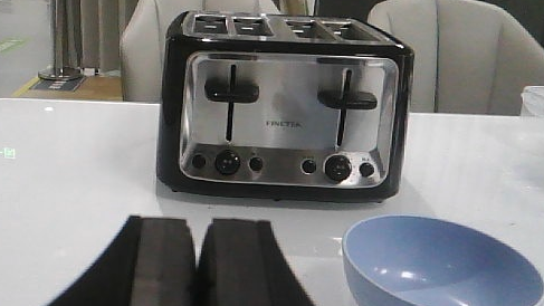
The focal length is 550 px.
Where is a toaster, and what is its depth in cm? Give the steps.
Location: (284, 106)
Opposite edges: (161, 100), (407, 113)
Span in the image = √((407 − 161)² + (113 − 100)²) = 246 px
Physical span ≈ 25.2 cm
Depth = focal length × physical span / span in the image = 550 × 25.2 / 246 = 56.3 cm
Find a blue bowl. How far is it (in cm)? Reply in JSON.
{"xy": [438, 283], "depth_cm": 45.0}
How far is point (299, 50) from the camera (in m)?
0.546
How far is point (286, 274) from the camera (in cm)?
9.5
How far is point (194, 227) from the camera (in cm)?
53.9
